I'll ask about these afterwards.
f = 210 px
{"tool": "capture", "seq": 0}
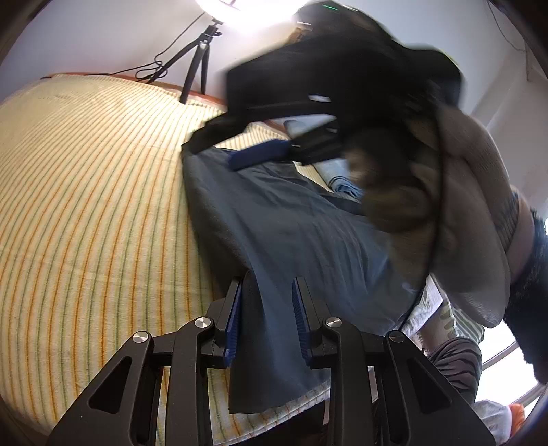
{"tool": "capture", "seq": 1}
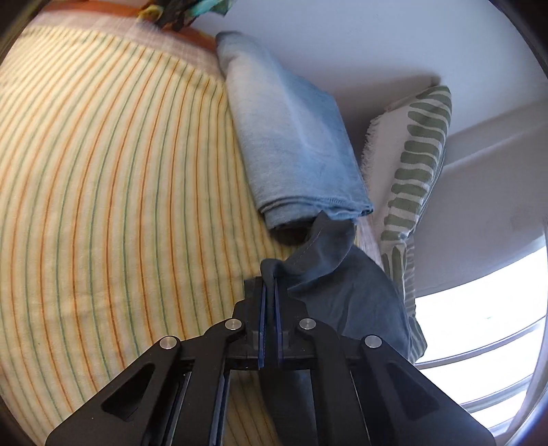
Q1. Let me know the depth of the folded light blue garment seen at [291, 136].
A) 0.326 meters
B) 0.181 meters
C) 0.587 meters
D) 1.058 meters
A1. B) 0.181 meters

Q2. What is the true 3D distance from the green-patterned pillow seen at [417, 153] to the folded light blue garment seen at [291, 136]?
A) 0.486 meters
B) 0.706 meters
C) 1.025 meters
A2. A) 0.486 meters

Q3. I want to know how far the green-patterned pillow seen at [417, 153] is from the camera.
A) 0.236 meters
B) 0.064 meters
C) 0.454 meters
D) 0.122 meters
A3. C) 0.454 meters

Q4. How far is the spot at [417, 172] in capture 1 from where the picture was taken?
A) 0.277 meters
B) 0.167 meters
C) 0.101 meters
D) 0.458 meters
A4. D) 0.458 meters

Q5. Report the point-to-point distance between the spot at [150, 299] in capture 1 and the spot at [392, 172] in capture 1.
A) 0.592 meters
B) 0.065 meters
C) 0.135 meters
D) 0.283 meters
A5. A) 0.592 meters

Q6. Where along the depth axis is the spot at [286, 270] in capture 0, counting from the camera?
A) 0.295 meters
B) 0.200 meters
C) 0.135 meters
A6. B) 0.200 meters

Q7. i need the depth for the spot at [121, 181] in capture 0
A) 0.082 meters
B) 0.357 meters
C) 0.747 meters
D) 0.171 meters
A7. D) 0.171 meters

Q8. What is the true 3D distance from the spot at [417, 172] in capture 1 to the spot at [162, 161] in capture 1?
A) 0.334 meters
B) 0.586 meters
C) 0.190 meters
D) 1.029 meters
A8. B) 0.586 meters

